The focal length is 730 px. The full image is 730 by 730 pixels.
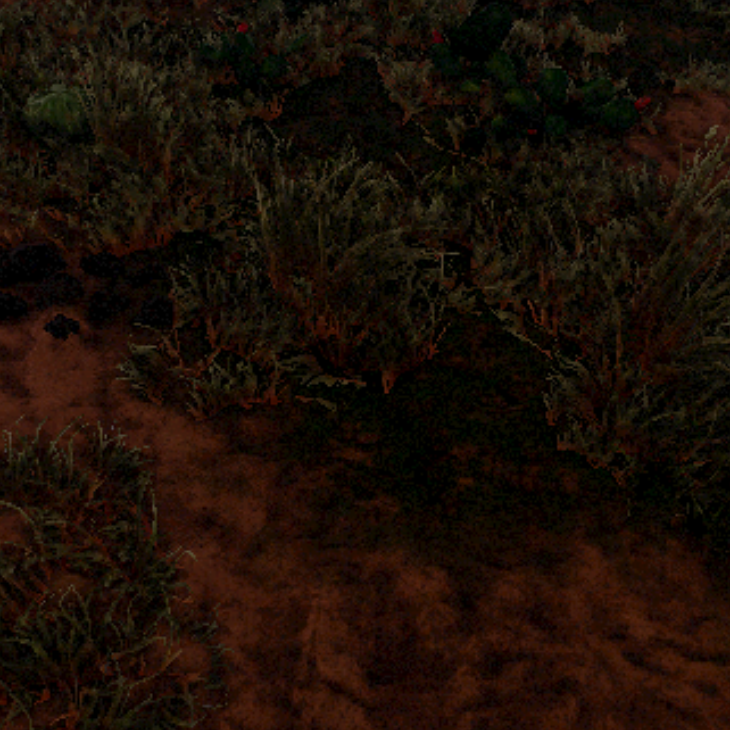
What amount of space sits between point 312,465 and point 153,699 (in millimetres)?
688

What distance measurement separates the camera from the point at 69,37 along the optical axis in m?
3.61

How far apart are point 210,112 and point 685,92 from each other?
260 cm

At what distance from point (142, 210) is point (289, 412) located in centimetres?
108

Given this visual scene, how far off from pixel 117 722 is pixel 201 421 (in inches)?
31.9

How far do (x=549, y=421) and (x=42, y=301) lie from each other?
1.61 meters

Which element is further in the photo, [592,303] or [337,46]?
[337,46]

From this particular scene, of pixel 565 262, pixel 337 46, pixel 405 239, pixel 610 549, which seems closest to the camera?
pixel 610 549

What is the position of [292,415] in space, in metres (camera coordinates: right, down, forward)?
(-0.20, 0.15, 2.12)

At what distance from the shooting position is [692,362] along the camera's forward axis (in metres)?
2.07

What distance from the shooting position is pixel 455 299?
2.41 metres

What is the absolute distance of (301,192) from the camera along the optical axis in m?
2.79

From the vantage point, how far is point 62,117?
2.89 metres

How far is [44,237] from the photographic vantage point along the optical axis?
8.64ft

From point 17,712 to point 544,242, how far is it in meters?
2.23

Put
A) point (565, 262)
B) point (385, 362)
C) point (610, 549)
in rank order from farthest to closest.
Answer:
point (565, 262) → point (385, 362) → point (610, 549)

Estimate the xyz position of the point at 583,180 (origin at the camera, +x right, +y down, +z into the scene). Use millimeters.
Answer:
(937, -779, 3042)

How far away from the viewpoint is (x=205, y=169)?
2.90m

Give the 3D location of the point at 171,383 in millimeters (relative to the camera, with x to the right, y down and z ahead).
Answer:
(-556, 56, 2182)

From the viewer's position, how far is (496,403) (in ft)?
7.15

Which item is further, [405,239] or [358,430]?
[405,239]

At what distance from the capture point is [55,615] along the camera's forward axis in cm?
150

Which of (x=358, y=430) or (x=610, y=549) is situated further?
(x=358, y=430)
